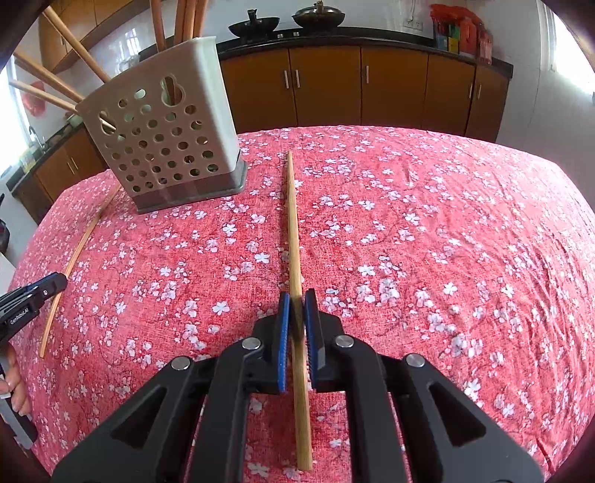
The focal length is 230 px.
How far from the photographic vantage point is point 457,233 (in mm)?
151

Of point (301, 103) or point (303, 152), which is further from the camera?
point (301, 103)

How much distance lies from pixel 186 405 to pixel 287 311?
0.062m

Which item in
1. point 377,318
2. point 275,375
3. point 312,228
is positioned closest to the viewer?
point 275,375

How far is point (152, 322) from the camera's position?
5.01 inches

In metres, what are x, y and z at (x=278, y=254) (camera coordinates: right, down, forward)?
(-0.012, 0.009, 0.156)

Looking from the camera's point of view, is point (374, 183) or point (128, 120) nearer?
point (128, 120)

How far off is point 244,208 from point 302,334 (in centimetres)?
11.9

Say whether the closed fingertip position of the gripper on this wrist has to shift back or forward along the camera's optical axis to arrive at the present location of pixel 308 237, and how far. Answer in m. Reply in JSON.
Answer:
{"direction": "forward", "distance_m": 0.034}

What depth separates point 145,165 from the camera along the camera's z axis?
0.170 m

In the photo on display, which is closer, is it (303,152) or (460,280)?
(460,280)

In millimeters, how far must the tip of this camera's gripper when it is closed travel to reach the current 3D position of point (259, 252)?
49

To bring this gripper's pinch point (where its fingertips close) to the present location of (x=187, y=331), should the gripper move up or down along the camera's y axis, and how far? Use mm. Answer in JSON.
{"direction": "down", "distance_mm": 20}

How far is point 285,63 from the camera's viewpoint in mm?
927

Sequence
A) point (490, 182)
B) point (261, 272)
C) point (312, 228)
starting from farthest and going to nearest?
point (490, 182) → point (312, 228) → point (261, 272)

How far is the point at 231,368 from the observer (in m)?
0.064

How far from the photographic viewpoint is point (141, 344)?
11.7 centimetres

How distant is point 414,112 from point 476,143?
1.155 m

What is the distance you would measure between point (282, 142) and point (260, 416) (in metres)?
0.272

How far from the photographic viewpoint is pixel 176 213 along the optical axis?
0.201 m

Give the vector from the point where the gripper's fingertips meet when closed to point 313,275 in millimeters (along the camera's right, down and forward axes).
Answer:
(9, -15, 13)

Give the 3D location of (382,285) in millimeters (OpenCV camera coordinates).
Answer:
(52, 27, 132)

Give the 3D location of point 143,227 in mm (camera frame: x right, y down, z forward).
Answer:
(-155, -15, 194)

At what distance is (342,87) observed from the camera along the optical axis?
1033 millimetres

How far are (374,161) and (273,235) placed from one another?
0.137 metres

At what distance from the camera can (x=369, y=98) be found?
107.8cm

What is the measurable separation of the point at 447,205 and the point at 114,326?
0.293 metres
